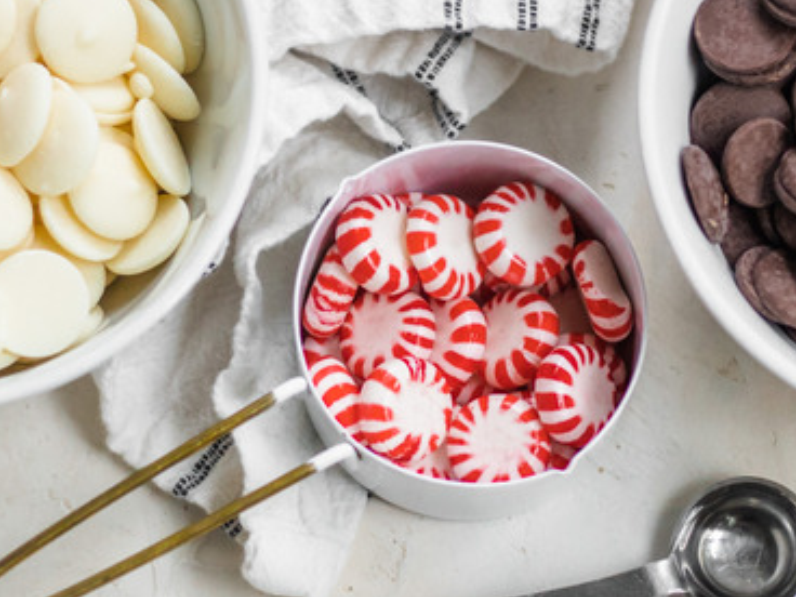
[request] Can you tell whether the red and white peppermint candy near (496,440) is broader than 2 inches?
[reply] Nope.
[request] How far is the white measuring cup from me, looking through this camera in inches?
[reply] Estimated at 20.1 inches.
